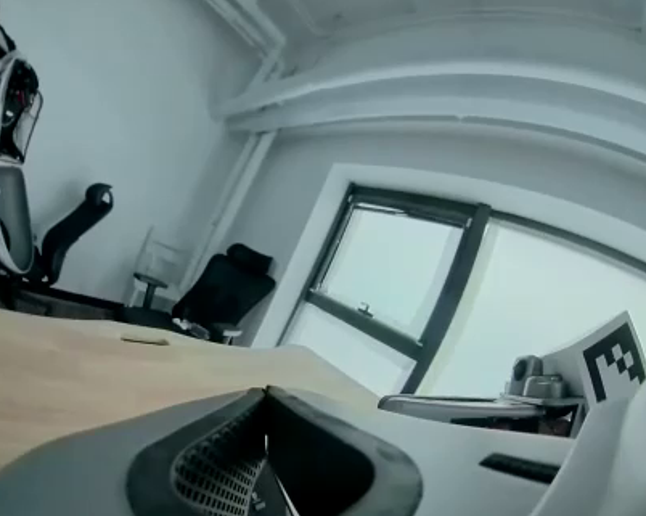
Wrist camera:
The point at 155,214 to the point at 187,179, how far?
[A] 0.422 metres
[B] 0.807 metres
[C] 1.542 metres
[A] 0.422 metres
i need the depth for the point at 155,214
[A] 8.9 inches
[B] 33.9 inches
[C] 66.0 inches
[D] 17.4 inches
[C] 66.0 inches
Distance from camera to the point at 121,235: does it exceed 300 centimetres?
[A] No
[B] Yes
[A] No
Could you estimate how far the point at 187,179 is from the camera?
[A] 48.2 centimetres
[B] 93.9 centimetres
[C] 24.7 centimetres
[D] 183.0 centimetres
[D] 183.0 centimetres
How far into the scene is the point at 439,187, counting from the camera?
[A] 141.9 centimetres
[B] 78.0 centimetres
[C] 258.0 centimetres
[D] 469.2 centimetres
[A] 141.9 centimetres
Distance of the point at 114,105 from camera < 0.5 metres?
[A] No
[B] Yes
[A] No
